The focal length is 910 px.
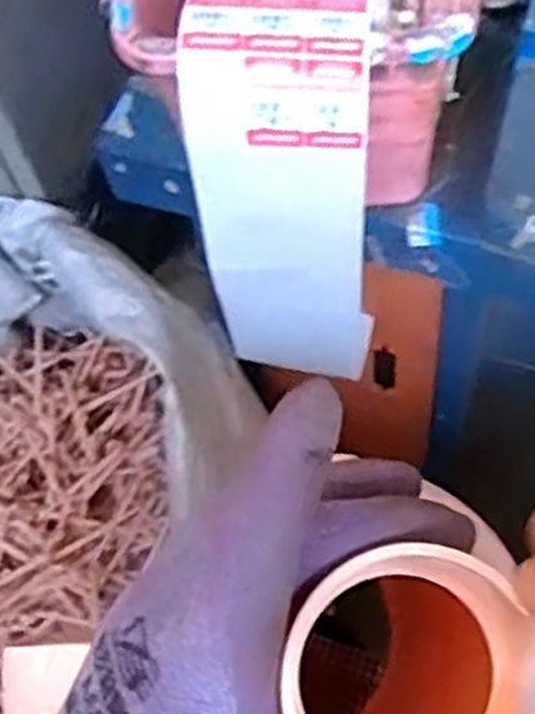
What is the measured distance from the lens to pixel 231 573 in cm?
21.5

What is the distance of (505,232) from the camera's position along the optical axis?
1.754 feet

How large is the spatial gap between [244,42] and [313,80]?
0.119 ft

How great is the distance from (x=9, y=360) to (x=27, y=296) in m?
0.078

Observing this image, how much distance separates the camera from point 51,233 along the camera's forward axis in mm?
752

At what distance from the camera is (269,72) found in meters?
0.458

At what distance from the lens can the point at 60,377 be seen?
827 mm

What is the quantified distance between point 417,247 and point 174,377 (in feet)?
0.781

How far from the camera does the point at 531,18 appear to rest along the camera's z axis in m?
0.486

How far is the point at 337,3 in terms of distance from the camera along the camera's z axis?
18.68 inches

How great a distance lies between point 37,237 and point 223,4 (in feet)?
1.073

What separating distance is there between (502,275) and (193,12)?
0.550m

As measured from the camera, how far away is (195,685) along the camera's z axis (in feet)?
0.719

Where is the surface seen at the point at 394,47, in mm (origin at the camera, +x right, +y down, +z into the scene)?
(62, -144, 452)

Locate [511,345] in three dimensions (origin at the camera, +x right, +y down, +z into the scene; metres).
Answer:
(0.261, -0.012, 0.959)

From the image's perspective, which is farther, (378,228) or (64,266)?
(64,266)

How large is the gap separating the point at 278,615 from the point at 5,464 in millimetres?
656

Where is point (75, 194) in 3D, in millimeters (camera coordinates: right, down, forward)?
(-155, -130, 819)

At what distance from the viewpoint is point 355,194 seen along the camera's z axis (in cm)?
50.6
